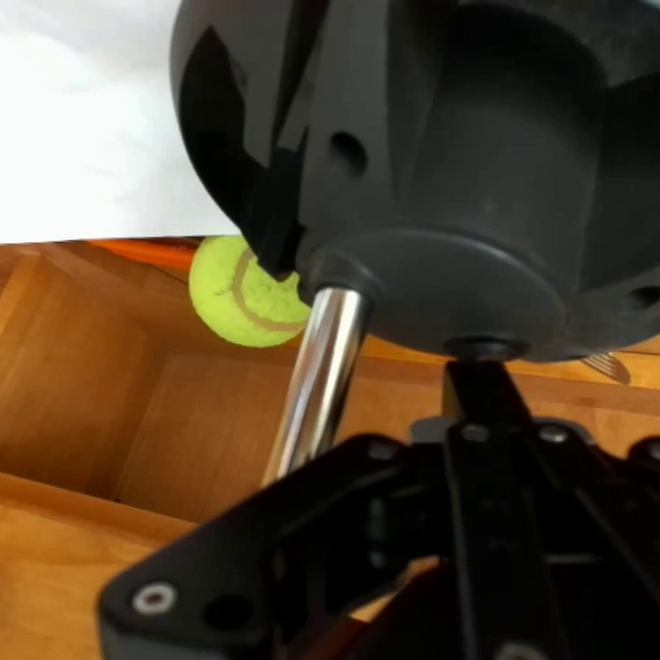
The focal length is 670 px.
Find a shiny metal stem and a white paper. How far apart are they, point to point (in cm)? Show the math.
Shiny metal stem: pixel (334, 333), depth ≈ 15.7 cm
White paper: pixel (0, 99), depth ≈ 27.6 cm
Gap in the image plane ≈ 16.9 cm
Depth gap = 27.6 - 15.7 = 11.9 cm
Straight-line distance = √(gap in the image plane² + depth gap²) = √(16.9² + 11.9²) = 20.7 cm
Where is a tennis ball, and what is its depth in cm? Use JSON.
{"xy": [248, 305], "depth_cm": 29.8}
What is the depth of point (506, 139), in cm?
14.7
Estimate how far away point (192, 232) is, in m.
0.305
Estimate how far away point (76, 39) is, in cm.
24.2
